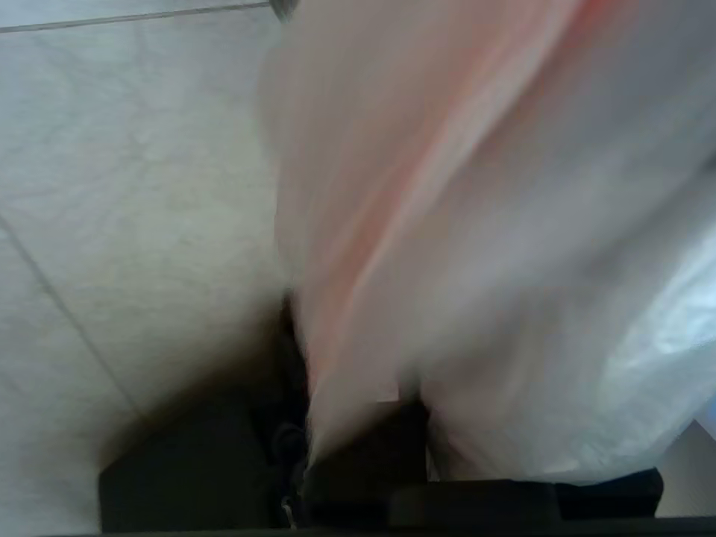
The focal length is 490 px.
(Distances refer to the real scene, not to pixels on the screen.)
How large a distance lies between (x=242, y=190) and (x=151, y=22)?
13.3 cm

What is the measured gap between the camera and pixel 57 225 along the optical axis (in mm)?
355

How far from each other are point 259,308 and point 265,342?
5.7 cm

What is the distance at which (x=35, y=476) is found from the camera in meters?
0.528

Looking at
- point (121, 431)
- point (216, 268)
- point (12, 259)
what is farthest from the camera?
point (121, 431)

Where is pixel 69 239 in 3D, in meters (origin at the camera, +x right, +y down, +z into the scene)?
(-0.205, -0.021, 0.365)

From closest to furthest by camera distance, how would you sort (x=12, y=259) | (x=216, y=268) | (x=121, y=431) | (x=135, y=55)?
(x=135, y=55) < (x=12, y=259) < (x=216, y=268) < (x=121, y=431)

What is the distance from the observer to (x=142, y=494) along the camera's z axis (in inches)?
17.89

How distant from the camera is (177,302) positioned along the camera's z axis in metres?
0.445

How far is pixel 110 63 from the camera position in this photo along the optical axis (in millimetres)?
298

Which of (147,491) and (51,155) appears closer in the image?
(51,155)

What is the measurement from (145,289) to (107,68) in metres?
0.185

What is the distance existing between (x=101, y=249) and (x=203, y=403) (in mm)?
193

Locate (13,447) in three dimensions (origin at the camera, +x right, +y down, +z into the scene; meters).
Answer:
(-0.326, 0.170, 0.485)

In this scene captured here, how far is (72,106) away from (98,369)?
10.03 inches

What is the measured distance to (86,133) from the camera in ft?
1.050

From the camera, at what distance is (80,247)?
1.223ft

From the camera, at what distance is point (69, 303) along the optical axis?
0.403 meters

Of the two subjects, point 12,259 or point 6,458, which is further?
point 6,458

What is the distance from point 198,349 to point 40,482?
0.231 metres

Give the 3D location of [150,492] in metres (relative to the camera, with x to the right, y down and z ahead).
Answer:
(-0.186, 0.203, 0.450)

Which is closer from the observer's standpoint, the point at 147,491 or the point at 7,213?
the point at 7,213
